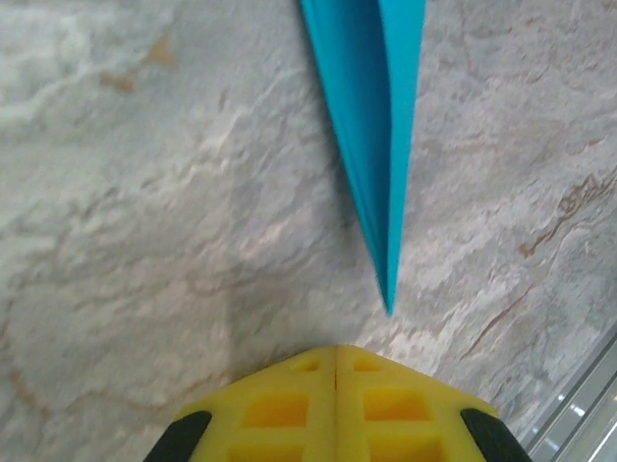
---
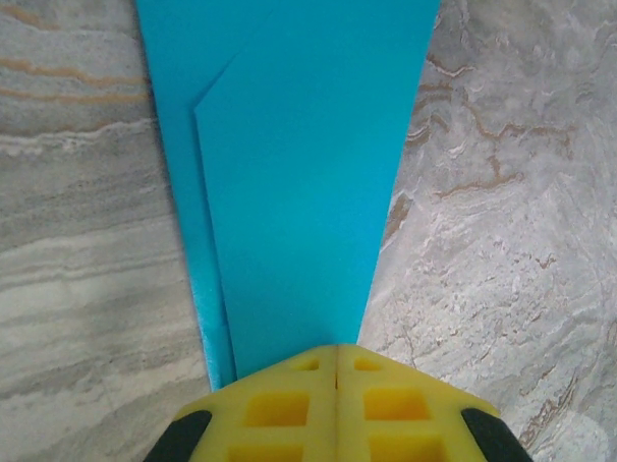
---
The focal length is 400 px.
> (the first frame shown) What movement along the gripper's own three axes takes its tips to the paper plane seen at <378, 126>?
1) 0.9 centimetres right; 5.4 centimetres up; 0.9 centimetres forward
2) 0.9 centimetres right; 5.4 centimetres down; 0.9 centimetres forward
1) 0.9 centimetres right; 5.4 centimetres up; 0.9 centimetres forward
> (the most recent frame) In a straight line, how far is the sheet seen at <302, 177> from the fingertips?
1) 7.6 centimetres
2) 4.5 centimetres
2) 4.5 centimetres
